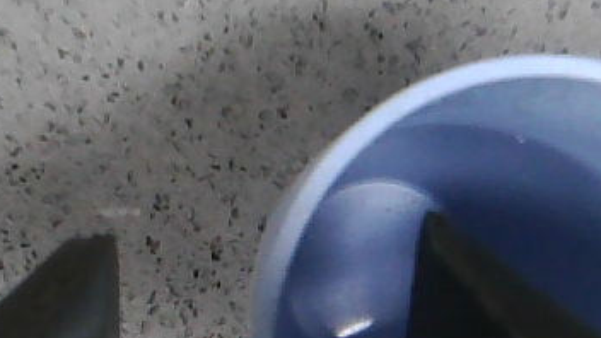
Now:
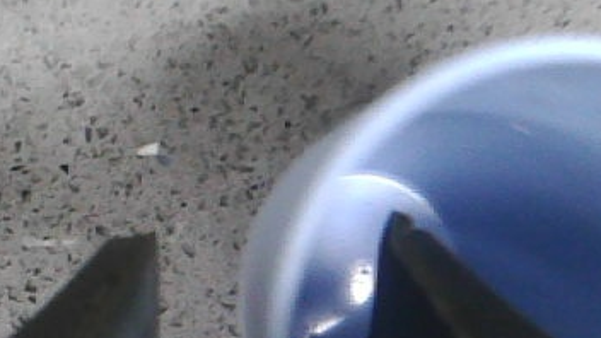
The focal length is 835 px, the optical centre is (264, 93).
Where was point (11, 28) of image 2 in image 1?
out of view
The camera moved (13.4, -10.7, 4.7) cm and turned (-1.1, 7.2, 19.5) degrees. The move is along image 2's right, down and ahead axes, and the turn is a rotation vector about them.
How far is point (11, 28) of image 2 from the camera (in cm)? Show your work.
Same point in image 1: out of view, so can't triangulate
Depth ≈ 20.0 cm
